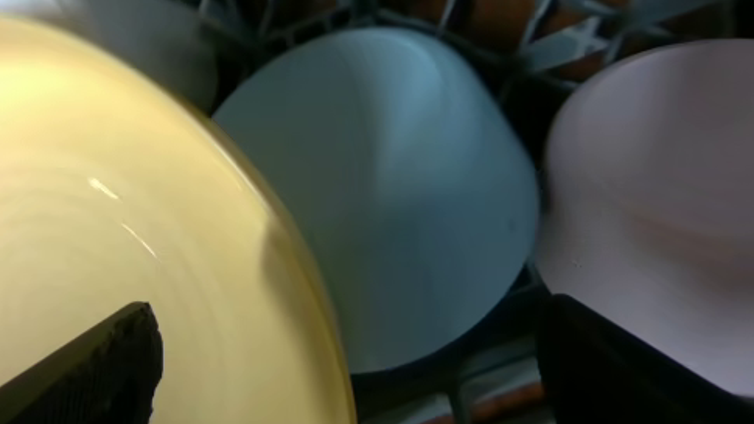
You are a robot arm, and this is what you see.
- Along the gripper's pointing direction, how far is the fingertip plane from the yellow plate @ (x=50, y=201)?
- 5.1 centimetres
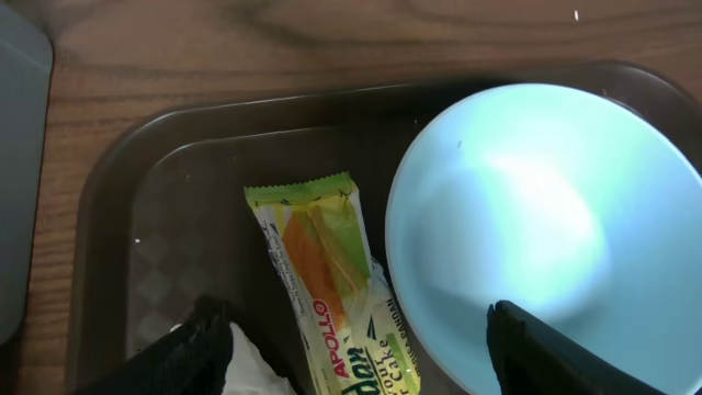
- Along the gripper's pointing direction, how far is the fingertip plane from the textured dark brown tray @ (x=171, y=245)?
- 6.6 centimetres
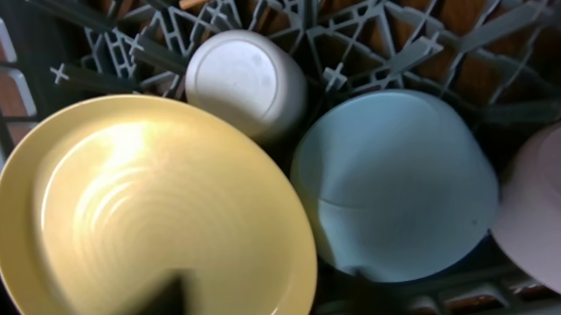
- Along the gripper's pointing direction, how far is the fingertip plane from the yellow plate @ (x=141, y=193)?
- 9.4 centimetres
